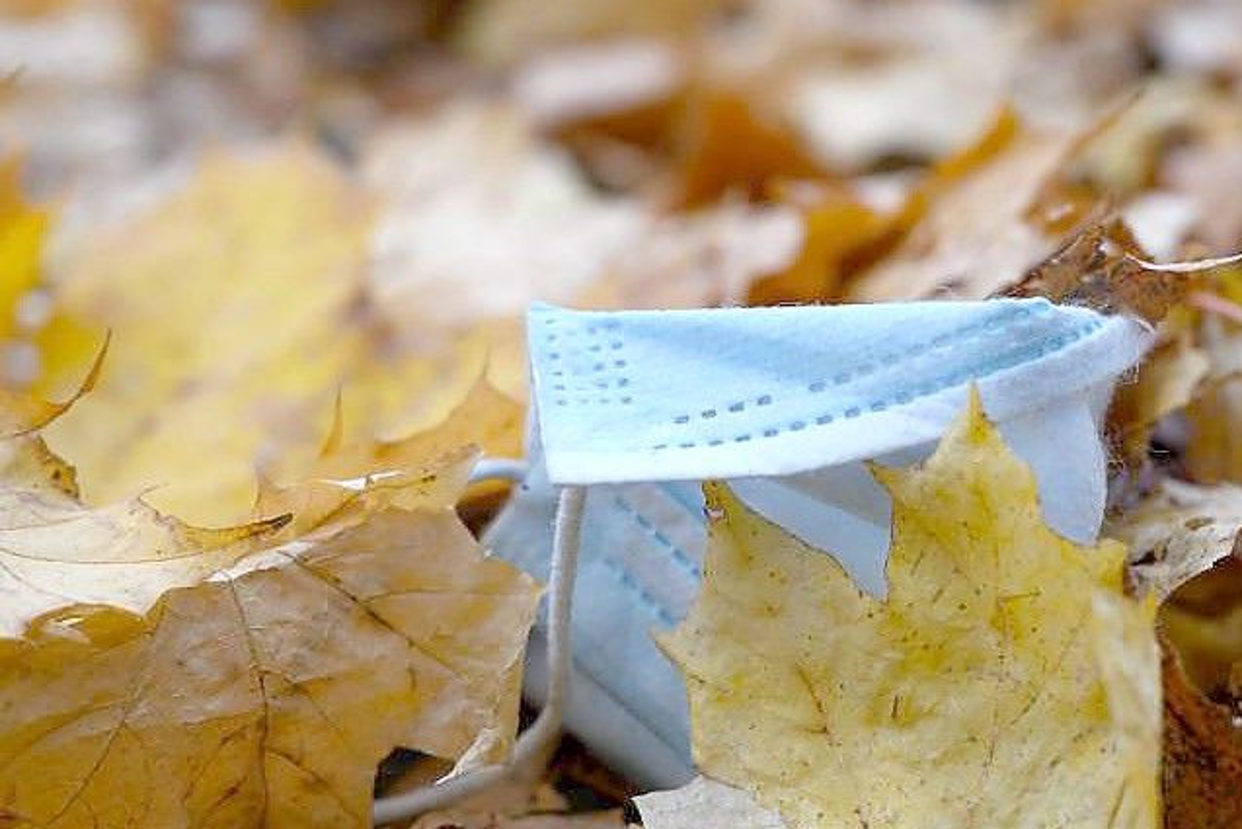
What's the distance from my viewpoint to the discarded surgical mask at (773, 457)? Use a full sentence.
Answer:
The camera depth at the discarded surgical mask at (773, 457) is 470 mm.
